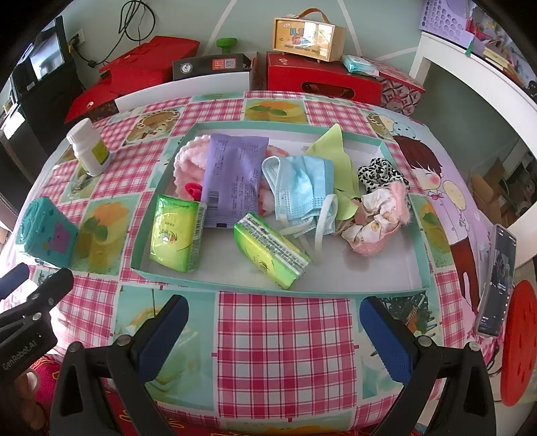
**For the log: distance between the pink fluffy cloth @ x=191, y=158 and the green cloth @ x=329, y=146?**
Measured point to point, the pink fluffy cloth @ x=191, y=158 and the green cloth @ x=329, y=146 are 18.0 cm apart.

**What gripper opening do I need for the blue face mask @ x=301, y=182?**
The width of the blue face mask @ x=301, y=182 is 5.5 cm.

